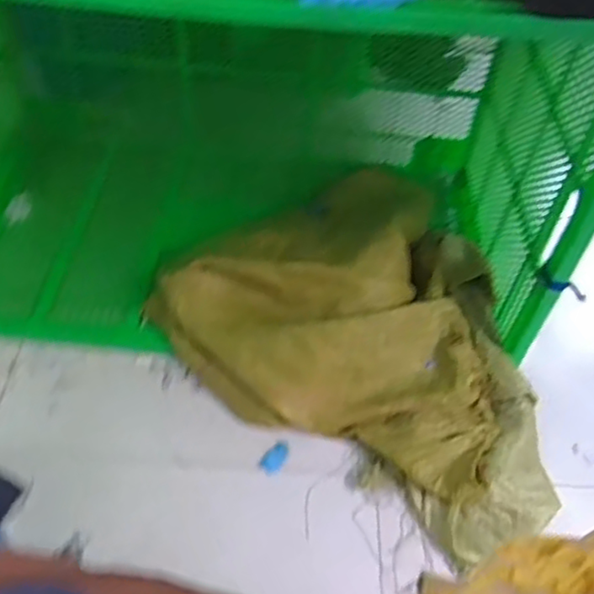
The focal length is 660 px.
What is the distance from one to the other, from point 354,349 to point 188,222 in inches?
23.23

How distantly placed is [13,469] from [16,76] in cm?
85.9

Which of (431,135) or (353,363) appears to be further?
(431,135)

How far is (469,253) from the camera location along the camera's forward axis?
3.849 feet

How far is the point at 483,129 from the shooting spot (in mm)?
1324

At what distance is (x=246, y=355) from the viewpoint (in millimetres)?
1064

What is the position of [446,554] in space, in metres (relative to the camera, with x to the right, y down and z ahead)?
(0.216, 0.370, 0.983)

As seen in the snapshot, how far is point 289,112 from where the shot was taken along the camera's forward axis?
4.934 ft

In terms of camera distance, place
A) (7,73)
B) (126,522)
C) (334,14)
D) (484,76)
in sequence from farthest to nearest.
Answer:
(7,73) > (484,76) > (126,522) > (334,14)

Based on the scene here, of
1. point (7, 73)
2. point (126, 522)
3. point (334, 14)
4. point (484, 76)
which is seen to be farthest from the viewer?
point (7, 73)

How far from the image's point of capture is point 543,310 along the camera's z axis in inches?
38.74

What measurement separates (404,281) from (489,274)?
0.171 m

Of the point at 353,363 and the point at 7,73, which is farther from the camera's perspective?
the point at 7,73

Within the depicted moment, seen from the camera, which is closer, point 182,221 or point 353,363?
point 353,363

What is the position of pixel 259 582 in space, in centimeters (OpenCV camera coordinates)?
(-5.4, 40.9, 98.5)

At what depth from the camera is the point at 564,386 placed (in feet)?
3.831

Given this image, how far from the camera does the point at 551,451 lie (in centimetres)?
117.9

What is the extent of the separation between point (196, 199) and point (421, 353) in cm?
66.0

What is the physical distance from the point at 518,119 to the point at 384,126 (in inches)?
14.49

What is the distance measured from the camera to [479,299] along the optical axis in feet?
3.826

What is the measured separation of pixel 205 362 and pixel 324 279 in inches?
9.44

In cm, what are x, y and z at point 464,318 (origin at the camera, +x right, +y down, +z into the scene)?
(27.7, 3.4, 109.5)

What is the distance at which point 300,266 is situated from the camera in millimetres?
1099
